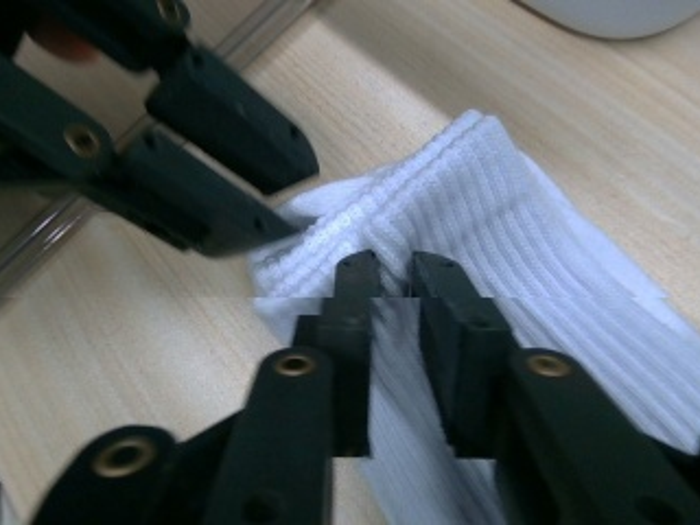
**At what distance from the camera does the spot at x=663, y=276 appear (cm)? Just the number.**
12.2

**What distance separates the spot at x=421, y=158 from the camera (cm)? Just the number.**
10.5

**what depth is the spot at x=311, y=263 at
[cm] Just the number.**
10.2

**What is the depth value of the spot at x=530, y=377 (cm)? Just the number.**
6.1

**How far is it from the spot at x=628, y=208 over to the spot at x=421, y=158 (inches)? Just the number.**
2.6

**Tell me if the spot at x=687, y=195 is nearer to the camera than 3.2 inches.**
No.

